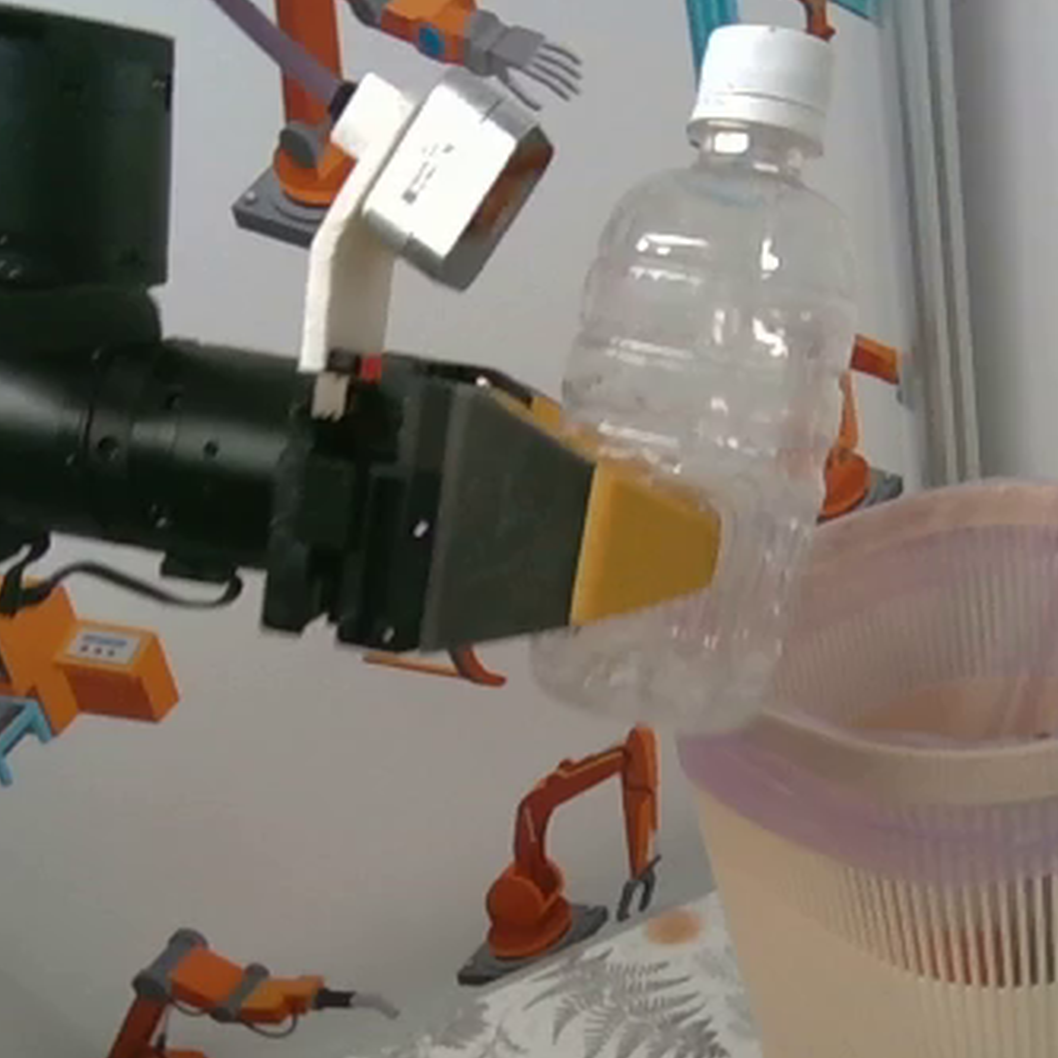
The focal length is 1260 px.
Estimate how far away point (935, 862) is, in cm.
45.2
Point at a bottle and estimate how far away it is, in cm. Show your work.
Location: (703, 420)
Endpoints: (630, 719), (785, 31)
Apparent size = √((785 - 630)² + (719 - 31)²) = 705 px
Real size ≈ 17.2 cm
Distance = focal length · real size / apparent size = 1260 · 17.2 / 705 = 30.7 cm
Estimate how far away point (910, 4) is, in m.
0.805
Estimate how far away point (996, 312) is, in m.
0.926
